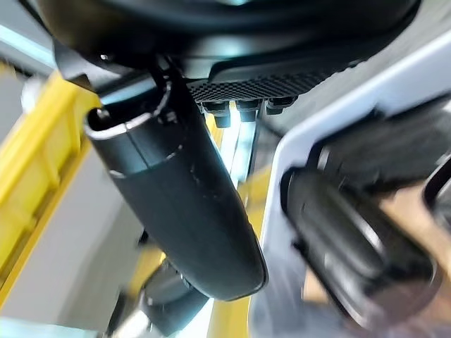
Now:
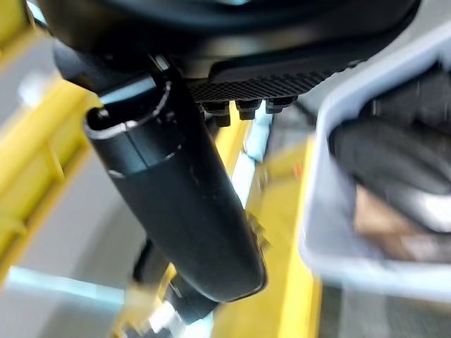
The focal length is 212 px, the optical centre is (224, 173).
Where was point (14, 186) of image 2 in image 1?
out of view
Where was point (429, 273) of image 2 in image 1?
out of view
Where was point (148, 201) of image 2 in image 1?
on the gripper
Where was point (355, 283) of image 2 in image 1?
out of view
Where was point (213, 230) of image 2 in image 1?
on the gripper
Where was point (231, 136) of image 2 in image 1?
hidden
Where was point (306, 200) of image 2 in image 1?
hidden
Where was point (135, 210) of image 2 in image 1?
on the gripper
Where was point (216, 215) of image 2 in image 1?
on the gripper
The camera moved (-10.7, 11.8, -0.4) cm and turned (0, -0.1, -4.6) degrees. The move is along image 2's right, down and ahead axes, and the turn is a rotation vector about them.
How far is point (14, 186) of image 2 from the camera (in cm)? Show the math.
Match in image 1: out of view, so can't triangulate
Estimated depth ~ 40.7 cm
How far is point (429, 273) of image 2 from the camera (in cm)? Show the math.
Match in image 1: out of view, so can't triangulate
Estimated depth ~ 20.4 cm
